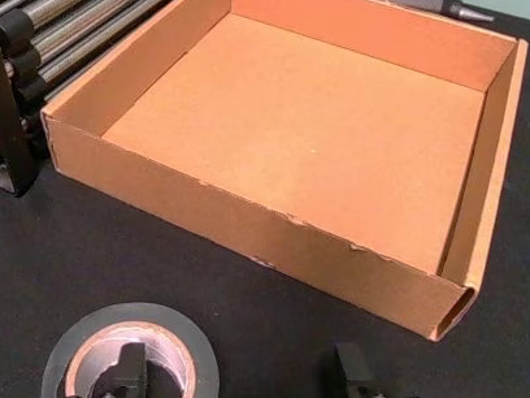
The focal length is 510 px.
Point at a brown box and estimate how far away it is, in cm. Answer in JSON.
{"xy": [298, 135], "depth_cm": 29.3}
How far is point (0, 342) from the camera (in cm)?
20.3
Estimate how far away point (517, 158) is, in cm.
29.3
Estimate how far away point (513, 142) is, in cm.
30.1
